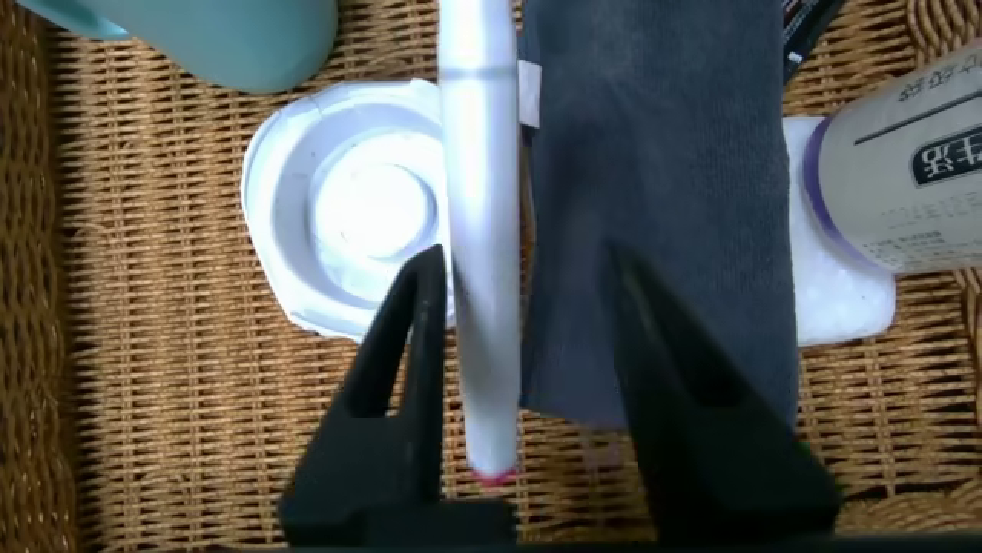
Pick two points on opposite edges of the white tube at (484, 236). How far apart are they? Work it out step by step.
Actual span: about 1.5 cm
Edges: (452, 238), (520, 235)
Span in pixels = sqrt((520 - 452)^2 + (238 - 235)^2) = 68 px
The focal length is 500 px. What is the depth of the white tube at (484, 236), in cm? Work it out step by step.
Depth = focal length * actual span / span in pixels = 500 * 1.5 / 68 = 11.0 cm
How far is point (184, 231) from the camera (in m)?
0.223
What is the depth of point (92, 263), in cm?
22.4
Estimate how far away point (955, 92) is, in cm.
12.3
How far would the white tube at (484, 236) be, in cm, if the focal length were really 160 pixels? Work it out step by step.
Depth = focal length * actual span / span in pixels = 160 * 1.5 / 68 = 3.5 cm
